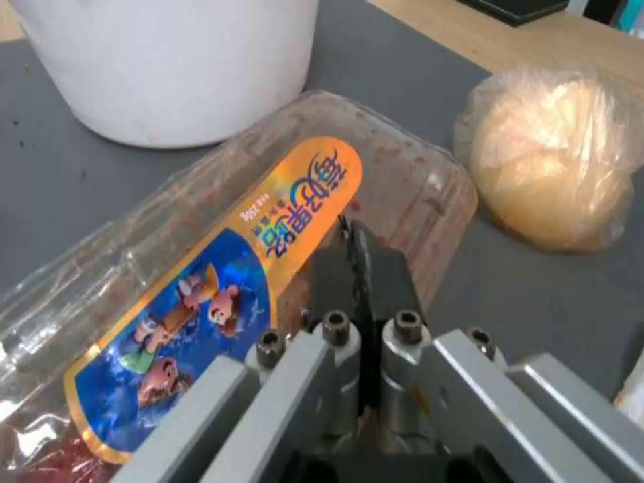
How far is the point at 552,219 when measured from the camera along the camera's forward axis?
0.17 meters

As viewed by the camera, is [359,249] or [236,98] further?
[236,98]

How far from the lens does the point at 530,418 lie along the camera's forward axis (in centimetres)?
6.1

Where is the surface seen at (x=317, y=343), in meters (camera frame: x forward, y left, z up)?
(0.080, 0.001, -0.019)

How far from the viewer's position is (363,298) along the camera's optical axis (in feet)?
0.34

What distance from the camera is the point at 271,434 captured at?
6.0cm

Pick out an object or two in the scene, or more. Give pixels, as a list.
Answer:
- tray (200, 267)

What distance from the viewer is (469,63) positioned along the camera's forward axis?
0.32m

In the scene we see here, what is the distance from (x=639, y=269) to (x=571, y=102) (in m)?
0.08

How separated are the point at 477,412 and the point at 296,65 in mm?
220

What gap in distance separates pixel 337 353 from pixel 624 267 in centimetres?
18.0

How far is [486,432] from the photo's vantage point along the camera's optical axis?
0.06 m

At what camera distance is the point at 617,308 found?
0.16 meters

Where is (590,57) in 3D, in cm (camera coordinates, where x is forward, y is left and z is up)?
(36.2, -30.2, 15.3)

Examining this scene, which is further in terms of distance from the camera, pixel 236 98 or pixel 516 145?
pixel 236 98

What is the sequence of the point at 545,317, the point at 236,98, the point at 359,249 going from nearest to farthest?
the point at 359,249, the point at 545,317, the point at 236,98

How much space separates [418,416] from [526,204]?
0.395 feet

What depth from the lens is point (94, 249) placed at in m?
0.16
